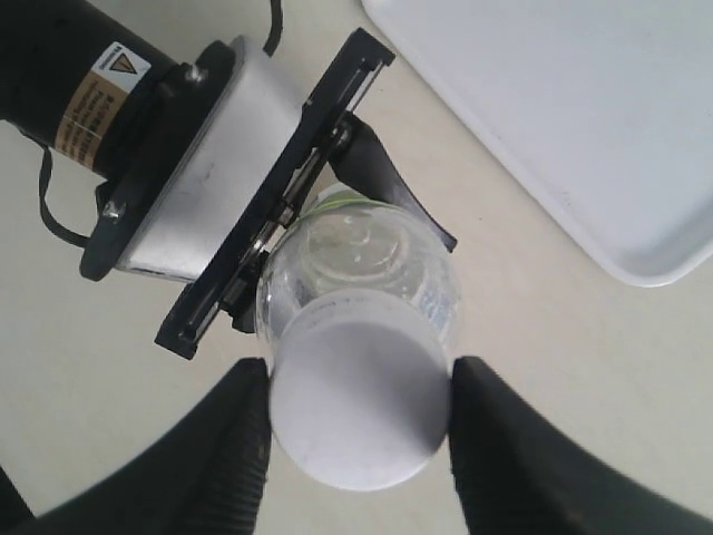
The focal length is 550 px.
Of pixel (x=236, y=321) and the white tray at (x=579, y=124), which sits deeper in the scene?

The white tray at (x=579, y=124)

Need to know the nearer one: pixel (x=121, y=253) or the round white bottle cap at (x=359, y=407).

The round white bottle cap at (x=359, y=407)

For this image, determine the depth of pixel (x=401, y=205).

About 9.3 inches

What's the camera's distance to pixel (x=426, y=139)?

About 13.3 inches

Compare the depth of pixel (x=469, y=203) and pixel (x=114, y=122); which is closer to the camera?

Pixel (x=114, y=122)

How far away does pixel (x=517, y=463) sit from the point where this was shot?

About 3.0 inches

